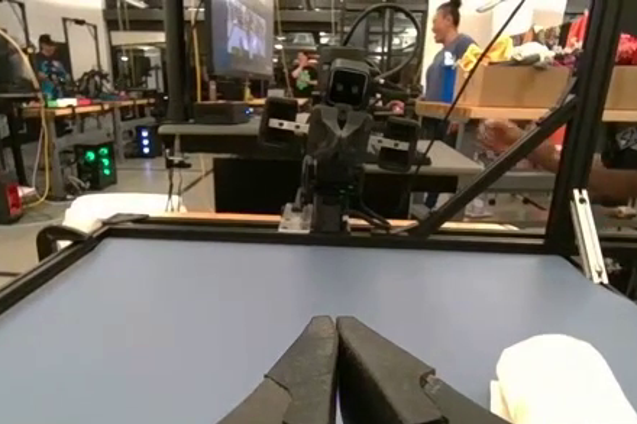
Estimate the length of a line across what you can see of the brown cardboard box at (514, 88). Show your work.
Real span ≈ 13.8 cm
Endpoints: (514, 106), (515, 67)
Apparent span = √((515 - 514)² + (106 - 67)²) = 39 px
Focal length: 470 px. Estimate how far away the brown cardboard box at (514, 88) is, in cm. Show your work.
Depth = focal length · real span / apparent span = 470 · 13.8 / 39 = 166.3 cm
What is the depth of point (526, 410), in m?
0.314
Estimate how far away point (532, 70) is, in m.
1.701
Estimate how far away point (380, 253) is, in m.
0.741
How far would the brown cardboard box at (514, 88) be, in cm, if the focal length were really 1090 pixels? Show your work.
Depth = focal length · real span / apparent span = 1090 · 13.8 / 39 = 385.7 cm
